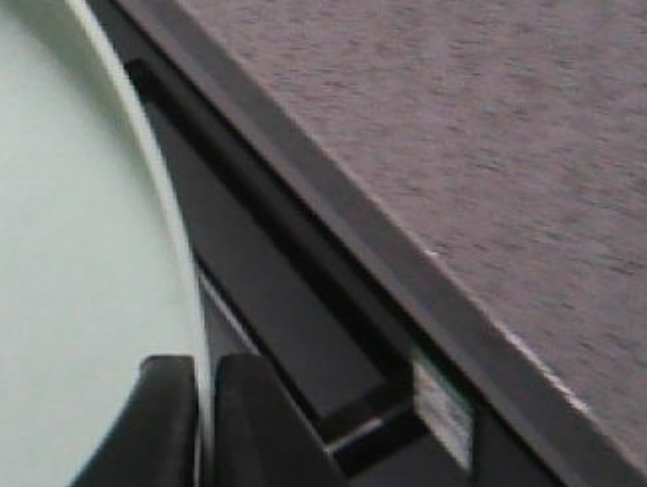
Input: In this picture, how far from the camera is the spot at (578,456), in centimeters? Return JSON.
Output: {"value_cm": 36.2}
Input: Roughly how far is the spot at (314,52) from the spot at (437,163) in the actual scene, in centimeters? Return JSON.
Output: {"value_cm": 9.8}
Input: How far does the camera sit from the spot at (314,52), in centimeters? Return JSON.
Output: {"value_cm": 48.3}
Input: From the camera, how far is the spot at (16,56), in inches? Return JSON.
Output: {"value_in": 5.7}
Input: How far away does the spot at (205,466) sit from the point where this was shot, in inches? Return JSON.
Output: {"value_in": 4.3}
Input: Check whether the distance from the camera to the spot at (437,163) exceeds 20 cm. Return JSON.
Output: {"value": true}
